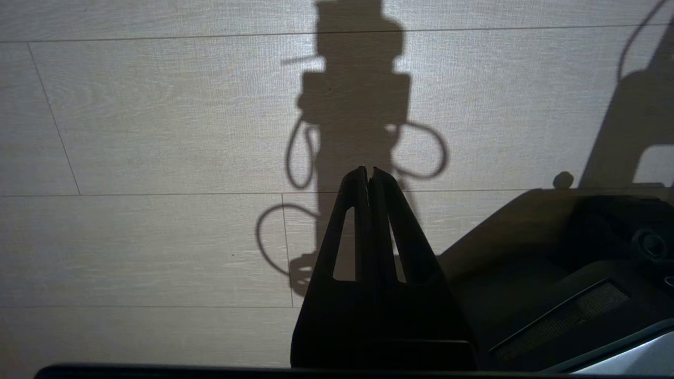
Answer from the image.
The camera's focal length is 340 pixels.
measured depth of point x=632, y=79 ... 39.6 centimeters.
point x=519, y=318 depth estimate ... 31.7 centimeters.
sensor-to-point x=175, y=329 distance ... 56.8 centimeters.
